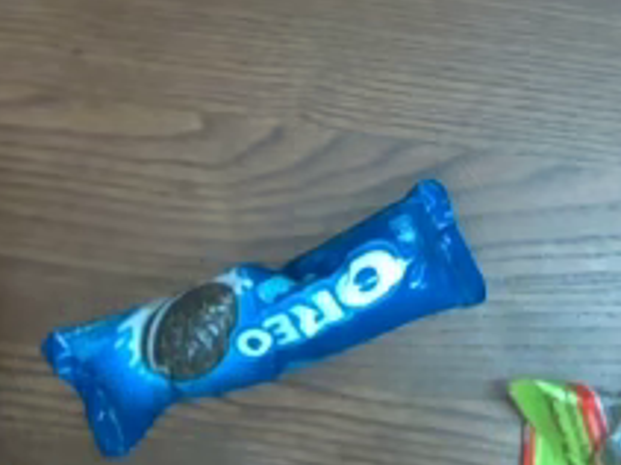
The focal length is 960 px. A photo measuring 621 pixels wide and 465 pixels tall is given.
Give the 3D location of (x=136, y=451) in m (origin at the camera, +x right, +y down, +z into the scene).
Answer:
(-0.079, 0.101, 0.466)

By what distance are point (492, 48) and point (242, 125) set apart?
13.1 centimetres

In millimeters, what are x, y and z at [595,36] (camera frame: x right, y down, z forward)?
(144, -99, 464)

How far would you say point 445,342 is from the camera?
1.488 feet

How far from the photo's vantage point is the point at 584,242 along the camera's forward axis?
1.481 feet

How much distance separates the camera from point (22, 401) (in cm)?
47.6

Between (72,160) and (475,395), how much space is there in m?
0.23

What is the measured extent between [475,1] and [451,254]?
5.29 inches

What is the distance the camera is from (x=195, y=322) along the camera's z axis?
437 millimetres

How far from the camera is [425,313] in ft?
1.44

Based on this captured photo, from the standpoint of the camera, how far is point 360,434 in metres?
0.45

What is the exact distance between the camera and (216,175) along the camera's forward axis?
47.9 cm

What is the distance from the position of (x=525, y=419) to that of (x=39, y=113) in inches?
11.07

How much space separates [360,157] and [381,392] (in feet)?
0.37

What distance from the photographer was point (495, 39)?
47.1cm

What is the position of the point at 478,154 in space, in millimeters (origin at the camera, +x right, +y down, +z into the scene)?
(83, -38, 464)

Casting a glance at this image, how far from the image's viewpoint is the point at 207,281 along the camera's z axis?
0.45 m

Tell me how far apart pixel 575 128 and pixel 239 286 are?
0.587ft
